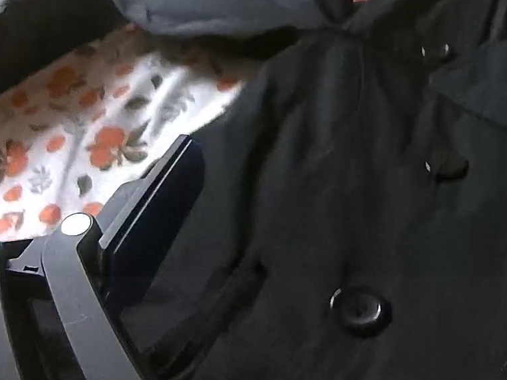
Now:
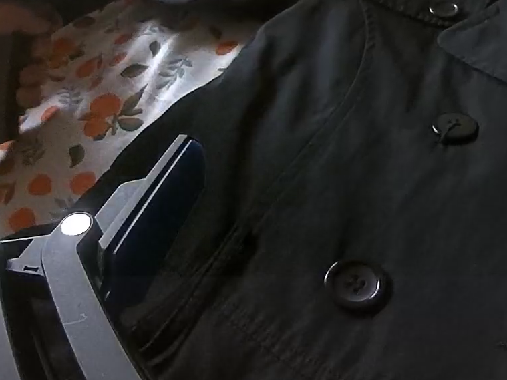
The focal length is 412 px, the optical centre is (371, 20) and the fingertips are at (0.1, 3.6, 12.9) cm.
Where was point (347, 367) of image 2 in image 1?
out of view
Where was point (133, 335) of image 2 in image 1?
[152, 356]
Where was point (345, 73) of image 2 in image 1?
[343, 113]
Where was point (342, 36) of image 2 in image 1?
[340, 77]
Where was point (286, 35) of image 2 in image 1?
[287, 76]
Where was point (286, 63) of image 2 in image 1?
[288, 103]
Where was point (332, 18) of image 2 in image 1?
[330, 59]
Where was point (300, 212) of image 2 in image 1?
[305, 242]
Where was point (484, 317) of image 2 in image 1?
[476, 336]
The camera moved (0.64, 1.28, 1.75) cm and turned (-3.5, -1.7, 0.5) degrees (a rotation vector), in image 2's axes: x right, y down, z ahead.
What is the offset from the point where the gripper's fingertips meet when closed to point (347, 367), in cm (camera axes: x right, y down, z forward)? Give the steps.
Same point in image 1: out of view, so can't triangulate
Depth by eye: about 11.2 cm
Right of the camera: about -0.9 cm
Down from the camera: about 12.9 cm
From the fingertips = (right, down, depth) - fingertips = (-0.9, 12.9, 11.2) - (0.1, 3.6, 12.9) = (-1.0, 9.3, -1.7) cm
Between the fingers? no
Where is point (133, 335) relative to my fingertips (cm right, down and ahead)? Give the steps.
Same point in image 1: (152, 356)
Lens distortion: too large to triangulate
Depth by eye: about 11.1 cm
Right of the camera: about -9.9 cm
Down from the camera: about 13.1 cm
From the fingertips = (right, down, depth) - fingertips = (-9.9, 13.1, 11.1) - (0.1, 3.6, 12.9) = (-10.0, 9.5, -1.8) cm
Between the fingers? no
